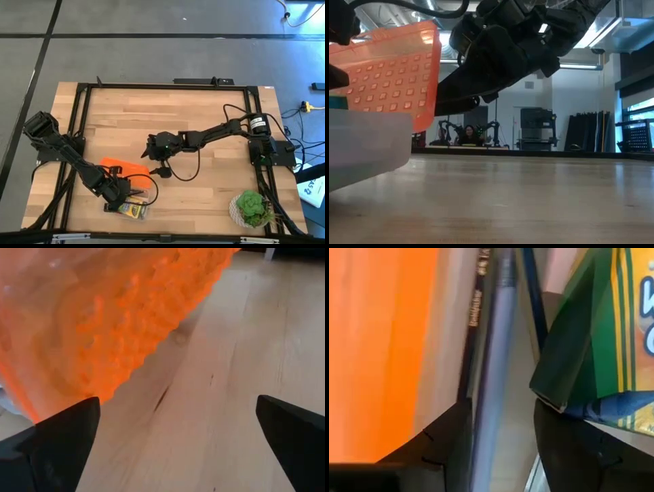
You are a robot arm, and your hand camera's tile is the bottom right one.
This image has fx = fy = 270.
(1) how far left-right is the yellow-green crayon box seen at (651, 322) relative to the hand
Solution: From here, 3.9 centimetres right.
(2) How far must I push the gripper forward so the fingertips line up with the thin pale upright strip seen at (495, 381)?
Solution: 1.6 centimetres or so.
